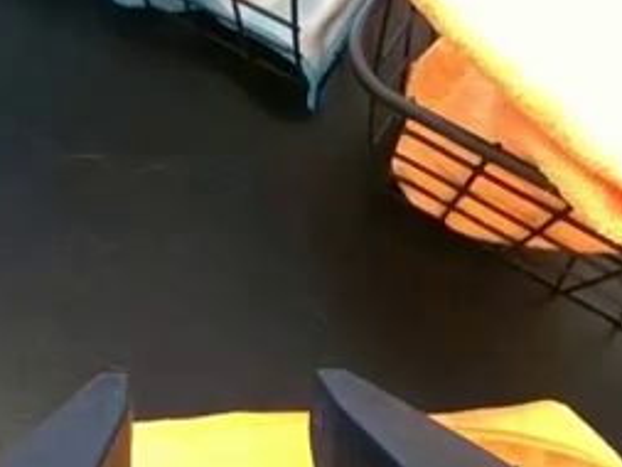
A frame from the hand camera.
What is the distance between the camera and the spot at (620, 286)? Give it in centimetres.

36.9

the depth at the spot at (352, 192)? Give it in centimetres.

37.3

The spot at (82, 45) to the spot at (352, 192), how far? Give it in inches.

5.9

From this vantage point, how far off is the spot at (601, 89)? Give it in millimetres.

236

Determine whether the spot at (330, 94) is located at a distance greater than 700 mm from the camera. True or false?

false

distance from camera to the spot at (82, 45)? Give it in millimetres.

387

